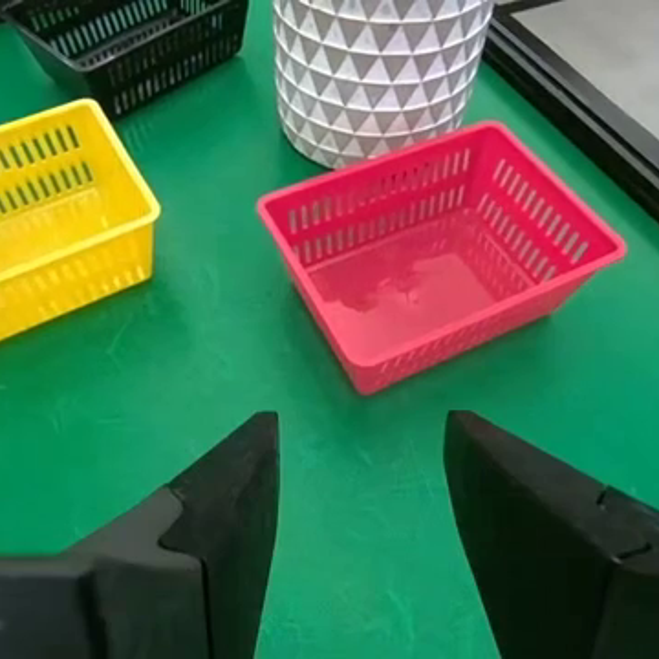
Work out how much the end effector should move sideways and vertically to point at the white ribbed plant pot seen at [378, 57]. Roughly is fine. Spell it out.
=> Right: three centimetres, then up: eight centimetres
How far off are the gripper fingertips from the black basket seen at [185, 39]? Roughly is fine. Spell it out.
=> Thirty-nine centimetres
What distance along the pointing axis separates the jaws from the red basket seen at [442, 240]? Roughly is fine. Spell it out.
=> Twenty-six centimetres
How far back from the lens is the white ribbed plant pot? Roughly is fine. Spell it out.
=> Thirty-two centimetres
